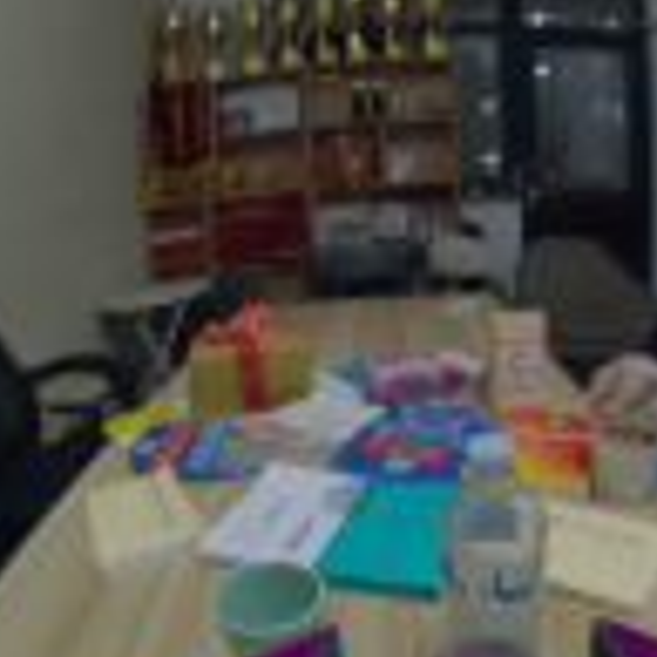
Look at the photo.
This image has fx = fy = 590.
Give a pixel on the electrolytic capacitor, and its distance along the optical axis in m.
electrolytic capacitor not found
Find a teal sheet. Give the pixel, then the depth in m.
[389, 538], 0.6 m
